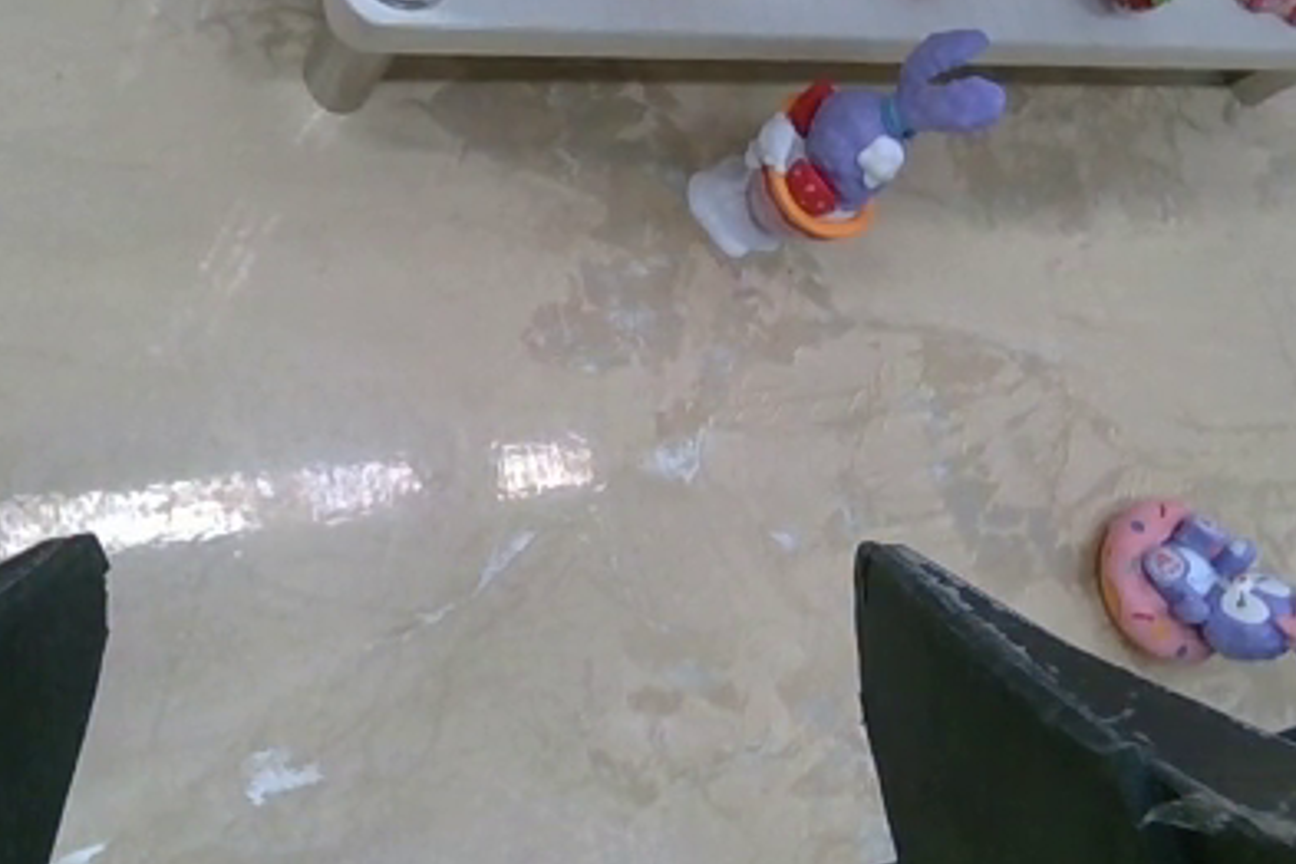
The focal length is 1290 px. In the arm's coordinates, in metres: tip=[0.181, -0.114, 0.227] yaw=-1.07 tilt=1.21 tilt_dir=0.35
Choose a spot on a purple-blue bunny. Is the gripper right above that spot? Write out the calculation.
Purple-blue bunny: at (1244, 615)
Where the gripper would land: (180, 708)
Offset right in the picture ≈ 0.360 m
Offset up in the picture ≈ 0.040 m
Picture right, in the arm's axes = (cos(yaw), sin(yaw)) = (cos(-1.07), sin(-1.07)) = (0.480, -0.877)
Picture up, in the arm's axes = (-sin(yaw), cos(yaw)) = (0.877, 0.480)
Move = offset right × picture right + offset up × picture up = 0.360 × (0.480, -0.877) + 0.040 × (0.877, 0.480) = (0.208, -0.297) m
Goal = tip + move = (0.181, -0.114) + (0.208, -0.297) = (0.389, -0.411) m
Distance to move = √(0.208² + (-0.297)²) = 0.363 m
Lined up (within 0.02 m)? 0.363 ≥ 0.02, so no
